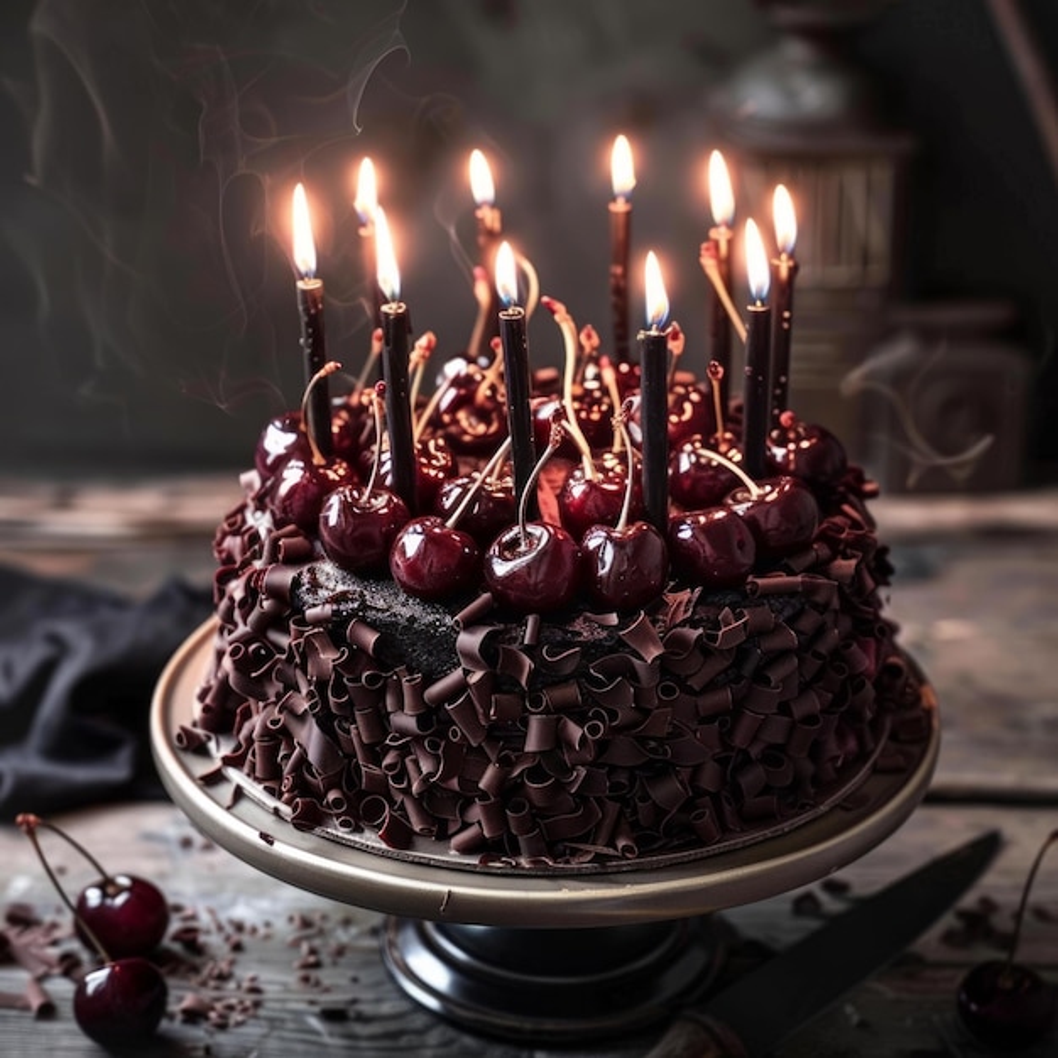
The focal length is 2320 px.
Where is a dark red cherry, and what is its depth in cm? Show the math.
Location: (533, 568)
Edge pixels: (484, 572), (578, 565)
Size in the image = √((578 − 484)² + (572 − 565)²) = 94 px
Actual size ≈ 2.4 cm
Depth = focal length × actual size ÷ size in the image = 2320 × 2.4 ÷ 94 = 59.2 cm
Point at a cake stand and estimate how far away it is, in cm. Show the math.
Location: (516, 913)
Edge pixels: (178, 805), (874, 845)
Size in the image = √((874 − 178)² + (845 − 805)²) = 697 px
Actual size ≈ 19.2 cm
Depth = focal length × actual size ÷ size in the image = 2320 × 19.2 ÷ 697 = 63.9 cm
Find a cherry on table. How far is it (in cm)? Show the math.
Location: (120, 1003)
Edge pixels: (78, 1025), (164, 979)
Size in the image = √((164 − 78)² + (1025 − 979)²) = 98 px
Actual size ≈ 2.7 cm
Depth = focal length × actual size ÷ size in the image = 2320 × 2.7 ÷ 98 = 63.9 cm
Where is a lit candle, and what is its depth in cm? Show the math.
Location: (396, 365)
Edge pixels: (379, 207), (413, 511)
Size in the image = √((413 − 379)² + (511 − 207)²) = 306 px
Actual size ≈ 8.1 cm
Depth = focal length × actual size ÷ size in the image = 2320 × 8.1 ÷ 306 = 61.4 cm
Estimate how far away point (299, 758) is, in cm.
62.6
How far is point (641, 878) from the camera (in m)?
0.602
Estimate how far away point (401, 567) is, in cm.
60.9
